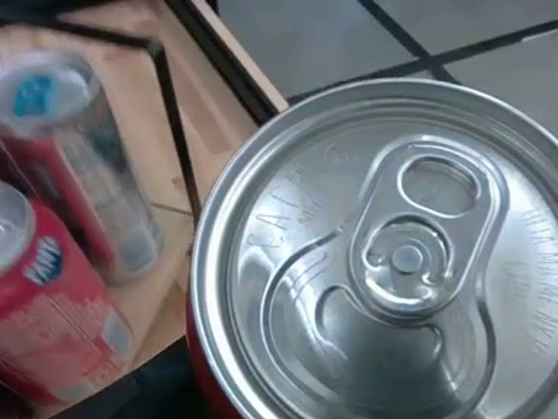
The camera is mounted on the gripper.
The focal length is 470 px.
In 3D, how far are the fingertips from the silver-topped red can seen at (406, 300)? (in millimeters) 48 mm
